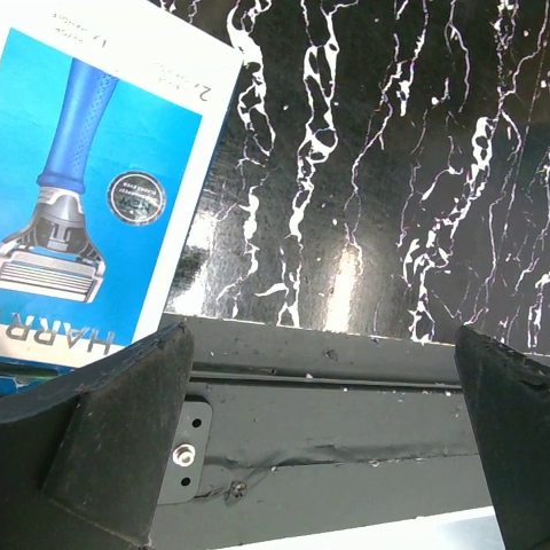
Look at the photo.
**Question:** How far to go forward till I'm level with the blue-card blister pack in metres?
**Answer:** 0.125 meters.

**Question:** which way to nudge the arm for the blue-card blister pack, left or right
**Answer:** Left.

